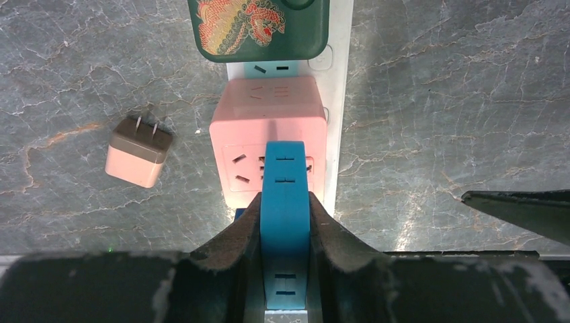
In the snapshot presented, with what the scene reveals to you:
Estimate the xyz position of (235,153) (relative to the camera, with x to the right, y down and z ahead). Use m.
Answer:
(-0.028, -0.004, 0.152)

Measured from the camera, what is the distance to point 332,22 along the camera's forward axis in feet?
0.622

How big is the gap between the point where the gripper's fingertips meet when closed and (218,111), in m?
0.057

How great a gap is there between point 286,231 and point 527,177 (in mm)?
301

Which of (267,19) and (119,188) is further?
(119,188)

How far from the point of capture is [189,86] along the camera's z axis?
221 mm

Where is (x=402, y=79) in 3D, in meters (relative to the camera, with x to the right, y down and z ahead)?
(0.086, -0.064, 0.222)

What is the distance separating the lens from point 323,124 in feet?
0.473

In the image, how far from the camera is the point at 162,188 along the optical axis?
27.8 cm

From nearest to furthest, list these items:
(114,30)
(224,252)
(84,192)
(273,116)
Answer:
(224,252)
(273,116)
(114,30)
(84,192)

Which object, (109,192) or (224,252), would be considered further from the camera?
(109,192)

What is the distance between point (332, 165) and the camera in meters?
0.257

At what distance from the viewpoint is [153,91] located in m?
0.223

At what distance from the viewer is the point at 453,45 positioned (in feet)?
0.684

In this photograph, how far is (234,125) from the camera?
0.475 feet

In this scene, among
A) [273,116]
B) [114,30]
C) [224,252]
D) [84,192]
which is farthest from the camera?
[84,192]

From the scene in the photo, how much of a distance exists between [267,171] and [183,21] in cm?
14.5

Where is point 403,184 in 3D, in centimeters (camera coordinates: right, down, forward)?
(11.1, 2.1, 28.3)

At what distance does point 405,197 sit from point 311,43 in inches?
8.69

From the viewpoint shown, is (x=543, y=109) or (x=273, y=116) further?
(x=543, y=109)

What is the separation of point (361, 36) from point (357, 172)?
12.1 centimetres

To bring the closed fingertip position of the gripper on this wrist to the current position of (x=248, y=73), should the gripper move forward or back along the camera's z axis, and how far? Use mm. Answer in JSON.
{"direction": "forward", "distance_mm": 39}

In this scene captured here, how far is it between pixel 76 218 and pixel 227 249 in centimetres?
30.0

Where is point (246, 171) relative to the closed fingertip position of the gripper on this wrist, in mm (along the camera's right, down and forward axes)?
(-22, -13, 9)

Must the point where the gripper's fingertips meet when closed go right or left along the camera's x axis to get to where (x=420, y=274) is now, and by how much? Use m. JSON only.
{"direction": "right", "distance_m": 0.017}

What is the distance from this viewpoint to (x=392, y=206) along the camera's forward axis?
301 millimetres

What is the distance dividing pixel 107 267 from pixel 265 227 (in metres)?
0.063
